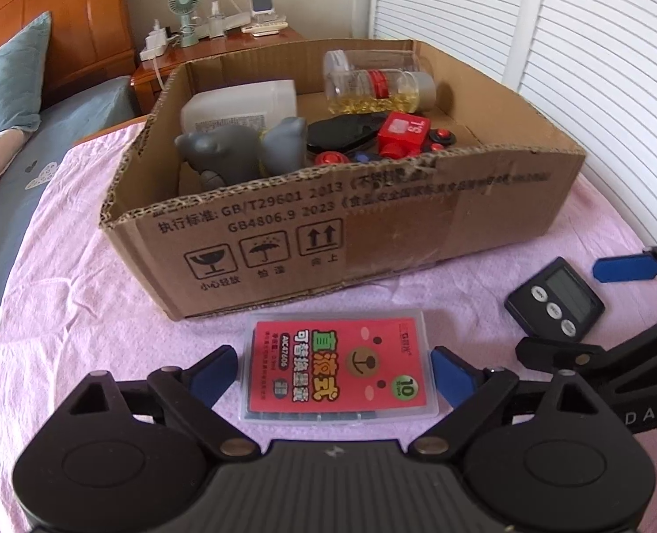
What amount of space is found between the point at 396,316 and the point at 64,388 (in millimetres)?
195

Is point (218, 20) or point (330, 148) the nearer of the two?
point (330, 148)

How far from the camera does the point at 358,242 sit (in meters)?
0.149

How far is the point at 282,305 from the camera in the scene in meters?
0.172

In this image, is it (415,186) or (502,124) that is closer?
(415,186)

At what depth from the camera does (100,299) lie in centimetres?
17.2

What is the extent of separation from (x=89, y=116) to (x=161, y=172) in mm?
644

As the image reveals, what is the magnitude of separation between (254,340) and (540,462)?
0.131 metres

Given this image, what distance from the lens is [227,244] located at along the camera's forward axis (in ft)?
0.421

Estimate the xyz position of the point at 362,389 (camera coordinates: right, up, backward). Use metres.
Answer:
(0.015, -0.054, -0.137)

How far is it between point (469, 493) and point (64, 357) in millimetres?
213

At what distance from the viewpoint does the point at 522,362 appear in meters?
0.144

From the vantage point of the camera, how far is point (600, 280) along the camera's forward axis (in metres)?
0.176

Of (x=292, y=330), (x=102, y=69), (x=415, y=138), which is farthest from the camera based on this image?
(x=102, y=69)

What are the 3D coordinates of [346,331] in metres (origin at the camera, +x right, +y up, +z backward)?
(0.009, -0.031, -0.154)

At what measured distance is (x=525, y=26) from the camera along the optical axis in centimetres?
39.5

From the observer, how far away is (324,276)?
6.42 inches
